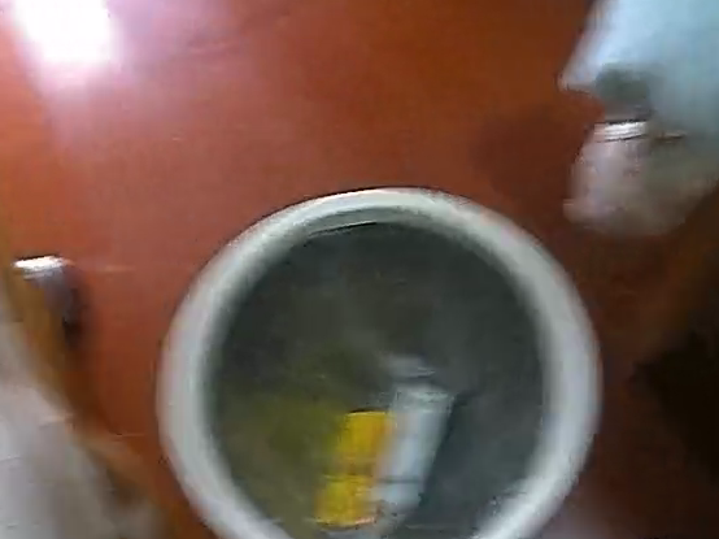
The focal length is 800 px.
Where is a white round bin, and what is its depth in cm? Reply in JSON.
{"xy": [379, 390], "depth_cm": 69.6}
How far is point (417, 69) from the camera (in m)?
0.895
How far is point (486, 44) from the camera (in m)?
0.897
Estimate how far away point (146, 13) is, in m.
1.006
